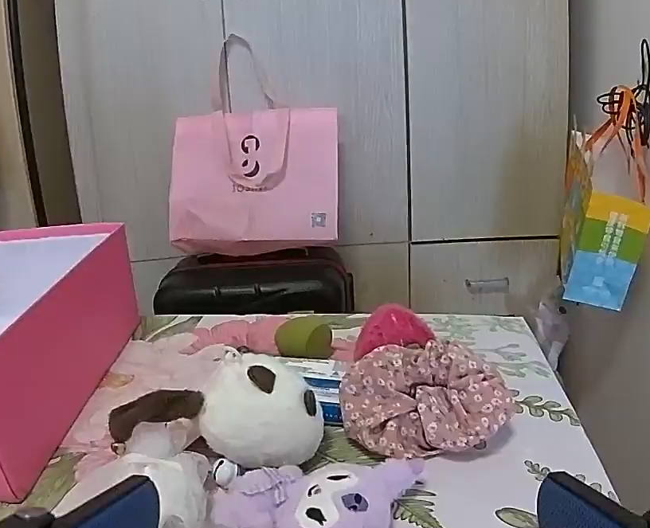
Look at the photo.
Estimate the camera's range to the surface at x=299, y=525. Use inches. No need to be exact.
Approximately 11 in.
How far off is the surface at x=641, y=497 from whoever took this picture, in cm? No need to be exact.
Approximately 80 cm.
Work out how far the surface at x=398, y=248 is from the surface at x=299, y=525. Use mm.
Approximately 999 mm.
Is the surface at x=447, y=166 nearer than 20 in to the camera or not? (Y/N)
N.
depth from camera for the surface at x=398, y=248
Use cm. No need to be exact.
Approximately 125 cm.
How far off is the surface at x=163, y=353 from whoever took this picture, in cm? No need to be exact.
Approximately 54 cm.
